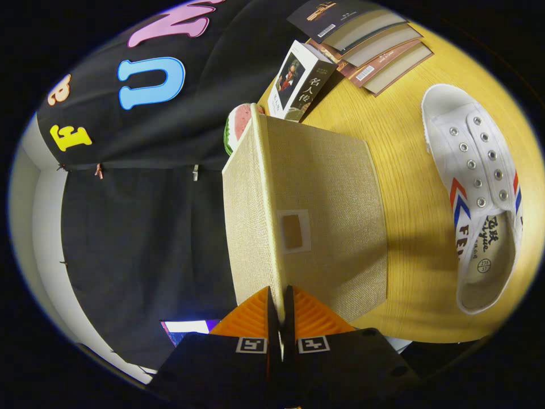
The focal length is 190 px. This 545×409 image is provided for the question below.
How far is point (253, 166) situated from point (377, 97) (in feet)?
0.776

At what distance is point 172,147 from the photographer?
899 mm

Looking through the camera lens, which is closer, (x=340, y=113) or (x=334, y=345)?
(x=334, y=345)

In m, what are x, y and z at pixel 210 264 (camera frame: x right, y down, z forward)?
(-0.360, 0.395, 0.982)

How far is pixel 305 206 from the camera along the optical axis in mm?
158

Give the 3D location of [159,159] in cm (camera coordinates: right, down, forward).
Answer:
(-68.4, -31.4, 95.2)

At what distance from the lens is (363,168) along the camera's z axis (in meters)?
0.212

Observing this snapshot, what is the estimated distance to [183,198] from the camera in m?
1.010

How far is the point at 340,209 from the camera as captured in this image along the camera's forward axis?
178 millimetres

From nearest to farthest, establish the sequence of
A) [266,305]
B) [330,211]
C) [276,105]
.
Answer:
[266,305], [330,211], [276,105]

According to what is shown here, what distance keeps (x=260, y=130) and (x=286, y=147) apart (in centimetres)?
3.0

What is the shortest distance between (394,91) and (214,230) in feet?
3.486

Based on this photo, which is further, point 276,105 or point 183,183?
point 183,183

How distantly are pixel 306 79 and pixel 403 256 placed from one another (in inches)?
13.73

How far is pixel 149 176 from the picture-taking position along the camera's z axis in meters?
0.939

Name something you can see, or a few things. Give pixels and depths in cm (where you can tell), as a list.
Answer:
- watermelon-slice toy (237, 125): 51.3 cm
- wooden table (407, 170): 18.8 cm
- white canvas shoe (481, 192)
- beige fabric storage box (331, 238): 16.6 cm
- white book (300, 82): 26.6 cm

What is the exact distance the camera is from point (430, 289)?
0.143 meters

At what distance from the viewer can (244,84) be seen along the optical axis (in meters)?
0.591
